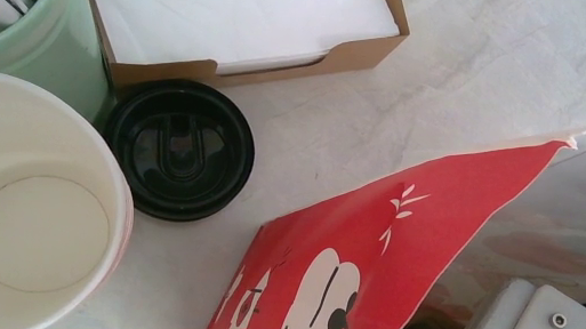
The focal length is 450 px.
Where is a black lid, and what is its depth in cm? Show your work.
Position in the image: (182, 143)
Endpoints: (155, 82), (212, 213)
Size in the image = √((212 - 155)² + (213 - 82)²) = 143 px
Real size ≈ 8.9 cm
Depth = focal length · real size / size in the image = 450 · 8.9 / 143 = 28.0 cm
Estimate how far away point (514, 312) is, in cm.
15.7
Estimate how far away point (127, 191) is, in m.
0.161
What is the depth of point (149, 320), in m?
0.292
